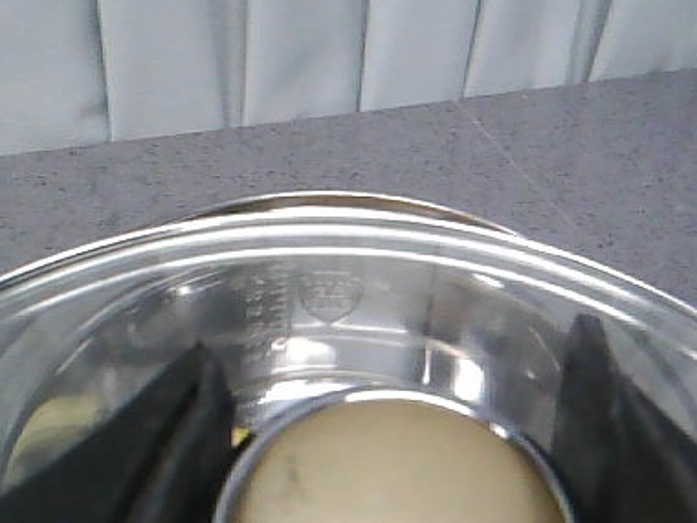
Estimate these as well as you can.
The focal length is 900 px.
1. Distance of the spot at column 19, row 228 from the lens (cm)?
56.7 cm
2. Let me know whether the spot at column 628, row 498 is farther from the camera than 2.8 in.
Yes
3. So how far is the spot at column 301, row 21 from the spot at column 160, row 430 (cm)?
57.9 cm
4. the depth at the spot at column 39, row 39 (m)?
0.584 m
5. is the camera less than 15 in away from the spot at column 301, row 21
No
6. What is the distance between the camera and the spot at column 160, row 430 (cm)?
9.9 cm
